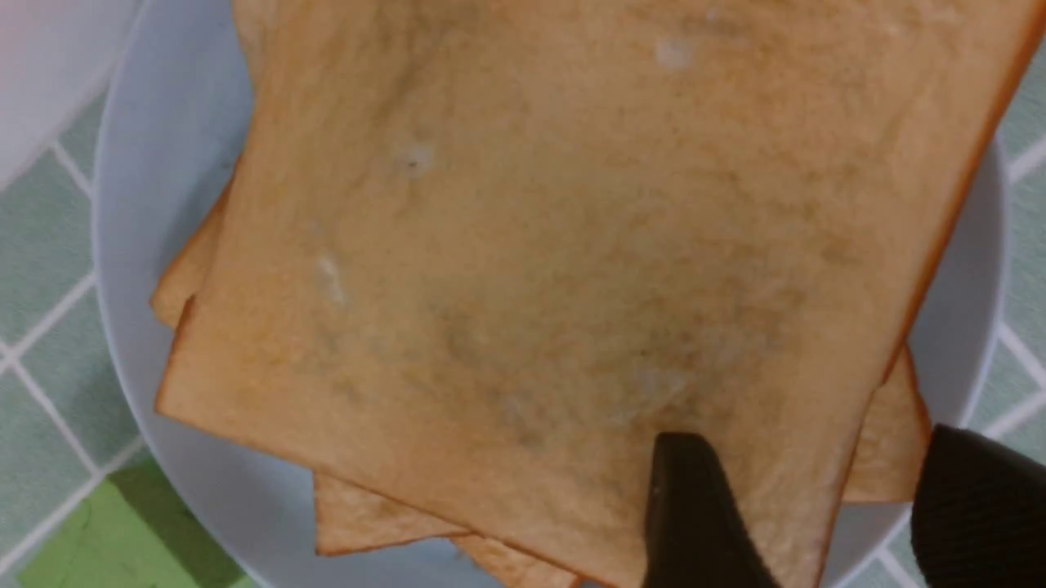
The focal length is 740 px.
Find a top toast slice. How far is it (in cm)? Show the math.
Location: (611, 225)
Edge pixels: (265, 79), (906, 324)
Apparent span = √((906 - 265)² + (324 - 79)²) = 686 px
True span ≈ 10.7 cm
Depth = focal length · true span / apparent span = 740 · 10.7 / 686 = 11.5 cm
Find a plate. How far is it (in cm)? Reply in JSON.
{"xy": [176, 117], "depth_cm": 16.6}
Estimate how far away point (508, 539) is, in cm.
12.1
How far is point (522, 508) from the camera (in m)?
0.120
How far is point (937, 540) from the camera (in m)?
0.111
